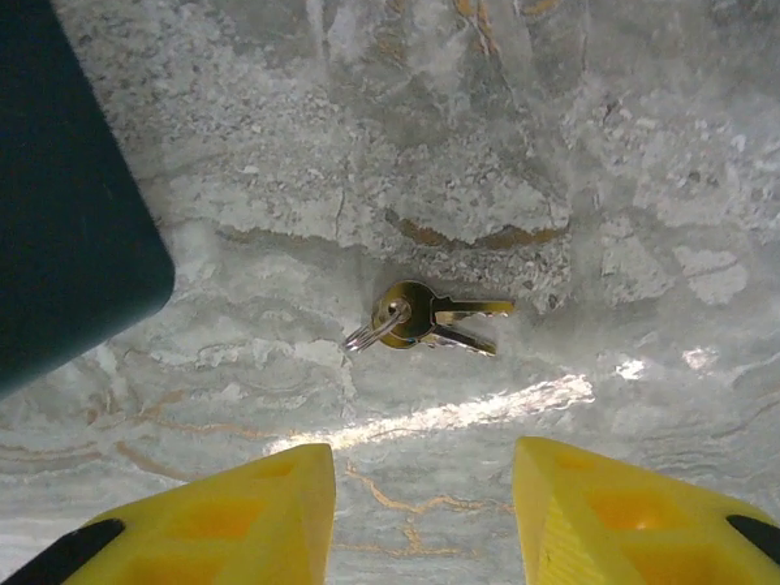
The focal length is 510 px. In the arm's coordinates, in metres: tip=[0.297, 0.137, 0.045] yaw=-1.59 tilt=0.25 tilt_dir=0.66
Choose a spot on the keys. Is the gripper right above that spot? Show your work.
Keys: pixel (414, 315)
Spot straight below the gripper: (443, 383)
Error right in the image ≈ -0.006 m
Error up in the image ≈ 0.018 m
Image right, in the arm's axes = (cos(yaw), sin(yaw)) = (cos(-1.59), sin(-1.59)) = (-0.019, -1.000)
Image up, in the arm's axes = (-sin(yaw), cos(yaw)) = (1.000, -0.019)
Move = error right × image right + error up × image up = -0.006 × (-0.019, -1.000) + 0.018 × (1.000, -0.019) = (0.018, 0.006) m
Target = tip + move = (0.297, 0.137) + (0.018, 0.006) = (0.315, 0.143) m
Distance to move = √(0.018² + 0.006²) = 0.019 m
Lined up (within 0.02 m)? 0.019 < 0.02, so yes
